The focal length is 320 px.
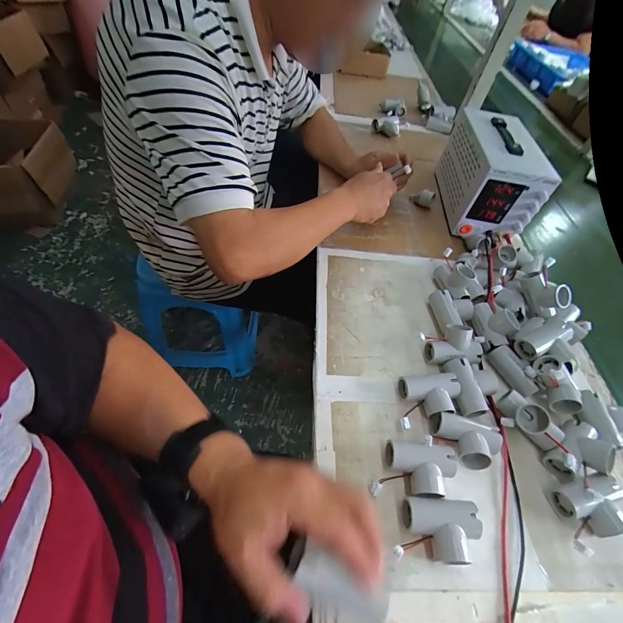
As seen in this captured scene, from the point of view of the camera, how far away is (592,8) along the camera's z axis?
175.1 centimetres

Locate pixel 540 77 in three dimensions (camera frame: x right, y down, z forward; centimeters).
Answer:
(101.5, -103.4, 140.0)

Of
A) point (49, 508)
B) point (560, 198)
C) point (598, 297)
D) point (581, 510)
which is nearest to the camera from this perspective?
point (49, 508)

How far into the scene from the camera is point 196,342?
50.12 inches

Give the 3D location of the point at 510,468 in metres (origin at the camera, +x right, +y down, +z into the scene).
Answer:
(0.243, 0.192, 0.386)

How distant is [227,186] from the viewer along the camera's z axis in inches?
16.14

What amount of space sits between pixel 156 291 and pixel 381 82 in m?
1.162

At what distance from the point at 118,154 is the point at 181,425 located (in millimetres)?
519

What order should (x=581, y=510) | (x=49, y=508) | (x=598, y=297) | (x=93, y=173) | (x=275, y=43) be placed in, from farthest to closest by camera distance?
(x=93, y=173), (x=598, y=297), (x=275, y=43), (x=581, y=510), (x=49, y=508)

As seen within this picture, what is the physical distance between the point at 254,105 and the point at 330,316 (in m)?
0.381

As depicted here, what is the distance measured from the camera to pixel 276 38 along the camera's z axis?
535 mm

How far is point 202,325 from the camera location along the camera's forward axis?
52.42 inches

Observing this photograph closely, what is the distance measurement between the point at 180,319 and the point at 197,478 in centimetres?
113.5

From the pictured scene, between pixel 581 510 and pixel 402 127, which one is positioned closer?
pixel 581 510

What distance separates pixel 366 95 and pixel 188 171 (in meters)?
1.155

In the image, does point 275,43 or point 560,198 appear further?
point 560,198

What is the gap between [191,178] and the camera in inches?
15.95

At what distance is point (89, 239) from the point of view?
1565 millimetres

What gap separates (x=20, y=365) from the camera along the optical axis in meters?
0.188

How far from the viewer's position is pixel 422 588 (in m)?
0.308

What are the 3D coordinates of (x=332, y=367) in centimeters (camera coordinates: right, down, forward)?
(3.0, 7.9, 44.6)

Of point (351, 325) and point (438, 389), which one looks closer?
point (438, 389)

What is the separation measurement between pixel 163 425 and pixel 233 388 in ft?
3.014
